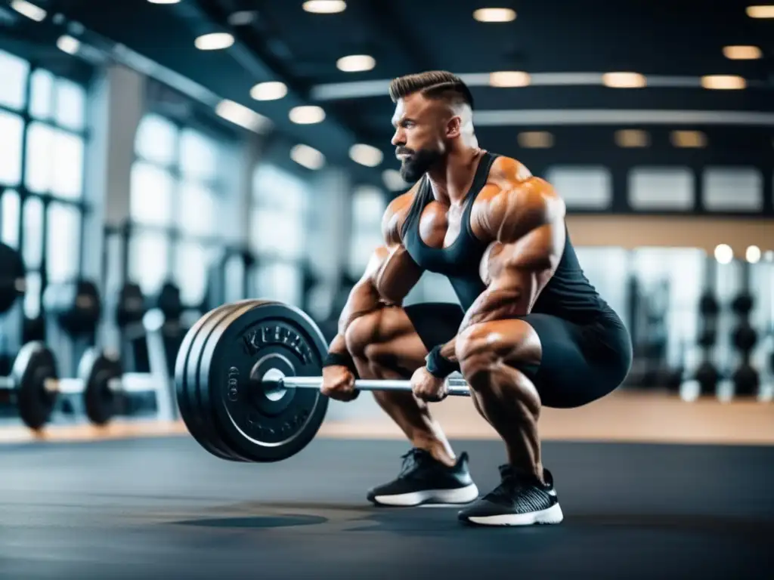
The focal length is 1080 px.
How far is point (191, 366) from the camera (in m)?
2.584
